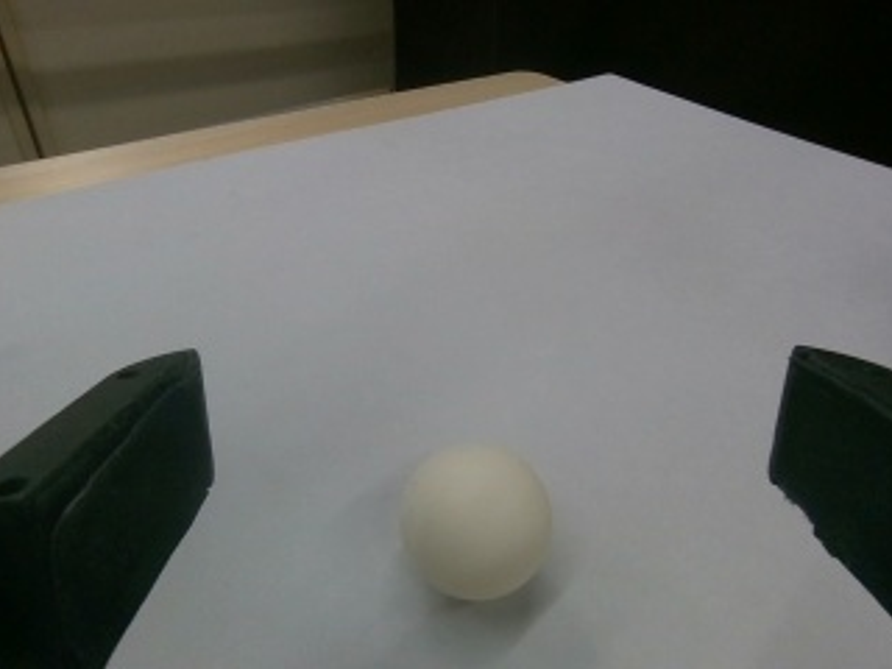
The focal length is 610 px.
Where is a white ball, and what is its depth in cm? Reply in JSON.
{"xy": [475, 508], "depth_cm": 14.5}
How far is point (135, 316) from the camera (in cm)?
24.7
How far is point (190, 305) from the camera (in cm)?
25.6
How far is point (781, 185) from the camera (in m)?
0.404
